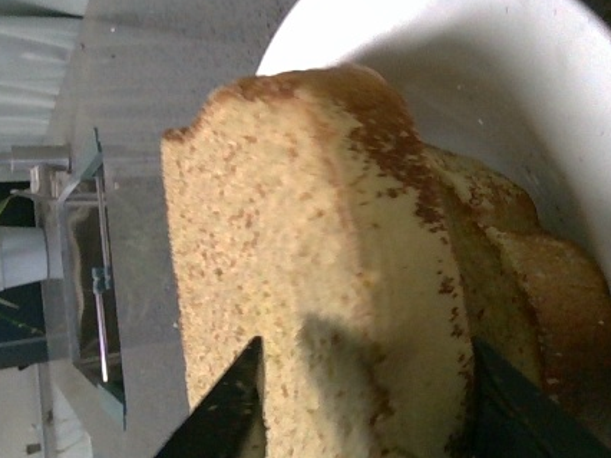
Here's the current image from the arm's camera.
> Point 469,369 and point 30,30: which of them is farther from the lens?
Point 30,30 lies farther out.
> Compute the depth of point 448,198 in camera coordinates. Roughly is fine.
12 centimetres or so.
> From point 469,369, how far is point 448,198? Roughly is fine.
It's about 4 centimetres.
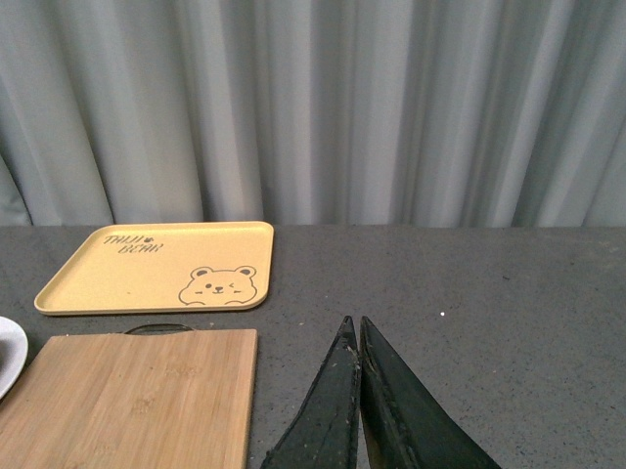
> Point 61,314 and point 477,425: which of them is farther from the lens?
Point 61,314 lies farther out.
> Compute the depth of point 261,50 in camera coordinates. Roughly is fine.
61 centimetres or so.
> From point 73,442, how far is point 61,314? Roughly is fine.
It's about 21 centimetres.
